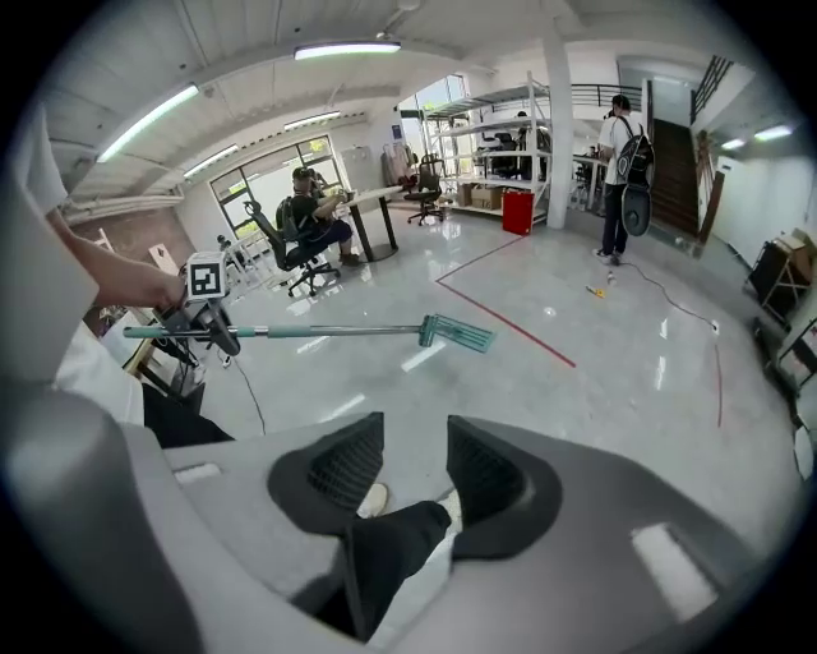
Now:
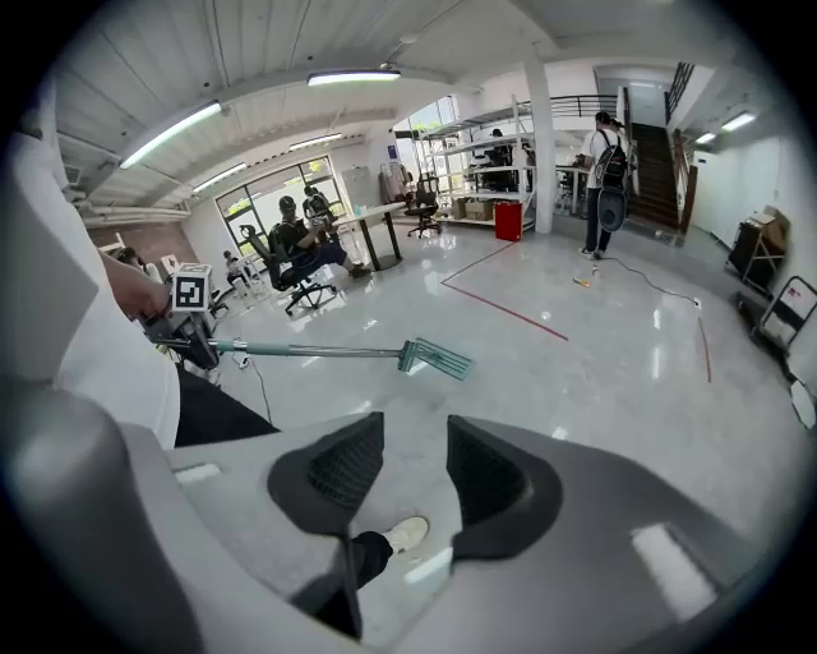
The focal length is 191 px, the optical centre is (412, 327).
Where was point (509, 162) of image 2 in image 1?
[522, 147]
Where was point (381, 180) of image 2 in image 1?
[383, 161]
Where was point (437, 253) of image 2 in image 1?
[438, 243]
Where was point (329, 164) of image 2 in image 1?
[329, 143]
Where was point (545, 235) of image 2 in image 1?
[557, 231]
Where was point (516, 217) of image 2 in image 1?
[526, 209]
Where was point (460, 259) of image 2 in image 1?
[463, 252]
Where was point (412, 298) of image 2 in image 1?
[402, 297]
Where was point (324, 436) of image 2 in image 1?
on the gripper
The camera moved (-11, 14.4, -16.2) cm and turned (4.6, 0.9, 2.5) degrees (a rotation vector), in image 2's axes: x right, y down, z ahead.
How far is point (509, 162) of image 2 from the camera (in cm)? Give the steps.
Same point in image 1: (522, 147)
Lens distortion: too large to triangulate
Depth ≈ 219.1 cm
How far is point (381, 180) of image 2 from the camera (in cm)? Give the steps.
Same point in image 1: (383, 161)
Lens distortion: too large to triangulate
Depth ≈ 484.3 cm
